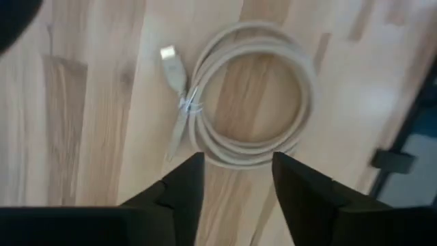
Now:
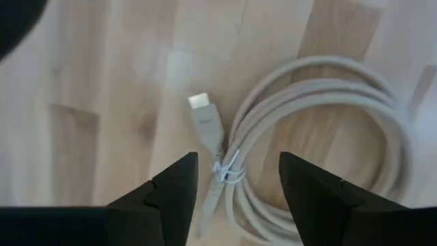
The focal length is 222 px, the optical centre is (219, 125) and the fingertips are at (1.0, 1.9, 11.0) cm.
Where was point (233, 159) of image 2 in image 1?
[194, 94]
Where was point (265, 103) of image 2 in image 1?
[216, 54]
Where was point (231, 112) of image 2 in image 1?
[191, 62]
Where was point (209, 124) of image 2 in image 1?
[175, 70]
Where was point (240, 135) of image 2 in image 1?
[198, 78]
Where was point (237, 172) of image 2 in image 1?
[197, 104]
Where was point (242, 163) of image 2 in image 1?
[200, 98]
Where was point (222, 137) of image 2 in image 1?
[185, 80]
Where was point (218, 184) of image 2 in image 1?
[183, 114]
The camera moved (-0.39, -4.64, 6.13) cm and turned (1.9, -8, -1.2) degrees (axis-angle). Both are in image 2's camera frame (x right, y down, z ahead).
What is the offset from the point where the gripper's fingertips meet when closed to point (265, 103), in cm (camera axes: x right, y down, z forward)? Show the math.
Same point in image 1: (216, 54)
Lens distortion: small
Corrected for the turn = (216, 54) rotated by (-1.9, 8, 1.2) degrees = (248, 62)
Disparity in y = 62 - 103 = -41 px
Pixels from centre = 62 - 125 = -63 px
Depth = (focal length × move down - pixels from centre × move ahead) / disparity = (222 × (-4.64) - (-63) × 6.13) / (-41) = (-1030.08 - (-386.19)) / (-41) = -643.89 / (-41) = 15.7 cm
Right of the camera = (x - centre x) × depth / focal length = (265 - 219) × 15.7 / 222 = 3.3 cm
Down from the camera = (y - centre y) × depth / focal length = (103 - 125) × 15.7 / 222 = -1.6 cm
Offset = (right, down, depth) - fingertips = (3.3, -1.6, 15.7) - (1.0, 1.9, 11.0) = (2.3, -3.5, 4.7) cm
Between the fingers? no
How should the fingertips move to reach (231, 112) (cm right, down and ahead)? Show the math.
Same point in image 1: (191, 62)
Lens distortion: small
Corrected for the turn = (191, 62) rotated by (-1.9, 8, 1.2) degrees = (223, 70)
Disparity in y = 70 - 112 = -42 px
Pixels from centre = 70 - 125 = -55 px
Depth = (focal length × move down - pixels from centre × move ahead) / disparity = (222 × (-4.64) - (-55) × 6.13) / (-42) = (-1030.08 - (-337.15)) / (-42) = -692.93 / (-42) = 16.5 cm
Right of the camera = (x - centre x) × depth / focal length = (231 - 219) × 16.5 / 222 = 0.9 cm
Down from the camera = (y - centre y) × depth / focal length = (112 - 125) × 16.5 / 222 = -1.0 cm
Offset = (right, down, depth) - fingertips = (0.9, -1.0, 16.5) - (1.0, 1.9, 11.0) = (-0.1, -2.9, 5.5) cm
Between the fingers? no
